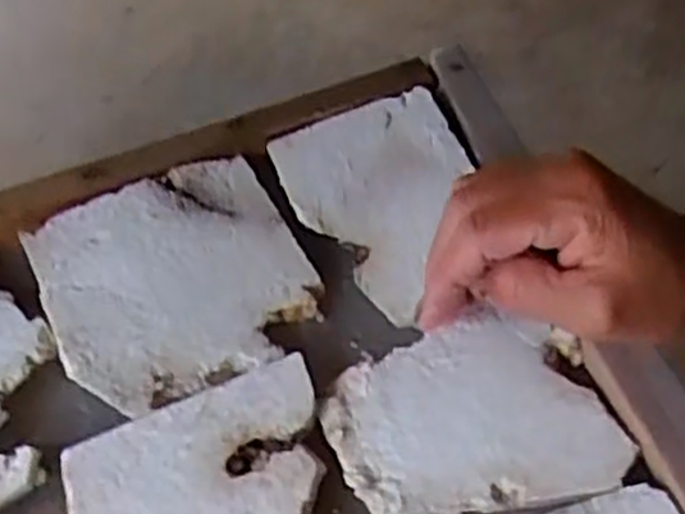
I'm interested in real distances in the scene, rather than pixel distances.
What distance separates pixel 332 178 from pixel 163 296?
0.09 m

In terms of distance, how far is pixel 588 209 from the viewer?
0.33 meters

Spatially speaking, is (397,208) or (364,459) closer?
(364,459)

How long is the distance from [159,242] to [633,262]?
0.20 meters

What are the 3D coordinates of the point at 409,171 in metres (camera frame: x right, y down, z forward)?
(0.030, -0.039, 0.415)

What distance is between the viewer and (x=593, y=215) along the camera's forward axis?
0.33 metres

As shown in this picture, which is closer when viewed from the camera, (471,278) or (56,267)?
(471,278)

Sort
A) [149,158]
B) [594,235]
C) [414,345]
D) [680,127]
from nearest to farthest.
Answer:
[594,235], [414,345], [149,158], [680,127]

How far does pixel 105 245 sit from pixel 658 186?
128.1 centimetres

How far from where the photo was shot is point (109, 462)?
36.6cm

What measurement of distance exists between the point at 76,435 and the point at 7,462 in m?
0.03

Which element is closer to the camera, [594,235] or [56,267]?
[594,235]

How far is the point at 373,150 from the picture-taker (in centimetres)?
42.8

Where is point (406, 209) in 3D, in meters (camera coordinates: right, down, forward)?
(0.028, -0.021, 0.406)

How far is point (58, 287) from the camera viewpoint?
1.325 ft

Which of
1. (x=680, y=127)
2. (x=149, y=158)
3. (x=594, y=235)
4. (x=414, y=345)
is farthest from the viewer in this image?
(x=680, y=127)

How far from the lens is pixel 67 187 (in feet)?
1.41

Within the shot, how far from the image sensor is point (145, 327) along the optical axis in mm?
392

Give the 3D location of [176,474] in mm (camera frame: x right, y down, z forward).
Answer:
(-65, 85, 361)

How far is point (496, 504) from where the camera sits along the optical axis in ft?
1.14

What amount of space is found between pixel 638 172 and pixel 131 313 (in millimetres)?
1248

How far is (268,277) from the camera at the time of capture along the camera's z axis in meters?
0.40
